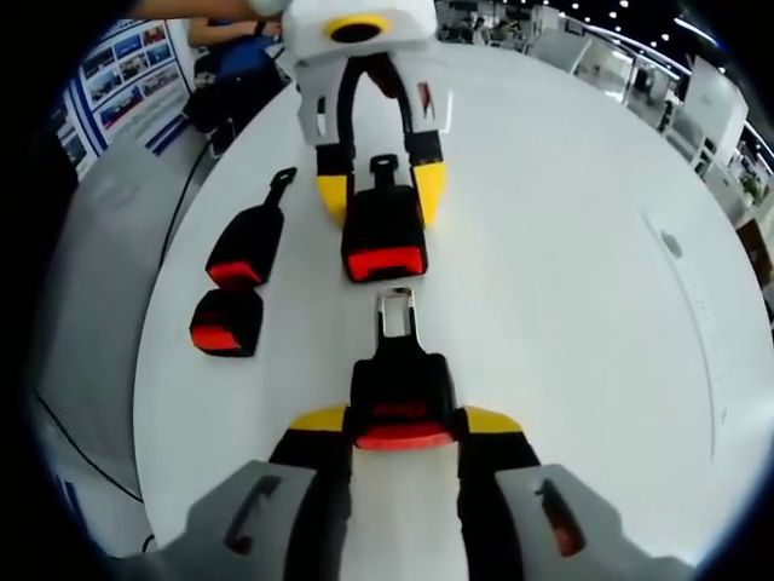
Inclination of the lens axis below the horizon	60 degrees
